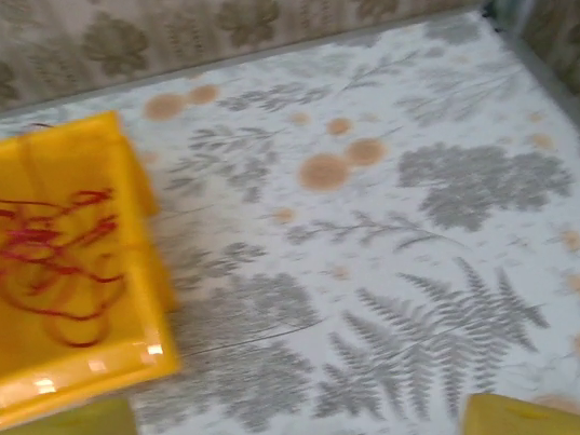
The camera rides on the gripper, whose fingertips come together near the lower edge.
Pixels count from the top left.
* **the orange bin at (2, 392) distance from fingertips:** 21.5 centimetres
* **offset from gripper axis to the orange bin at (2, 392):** 16.1 centimetres left and 9.3 centimetres down
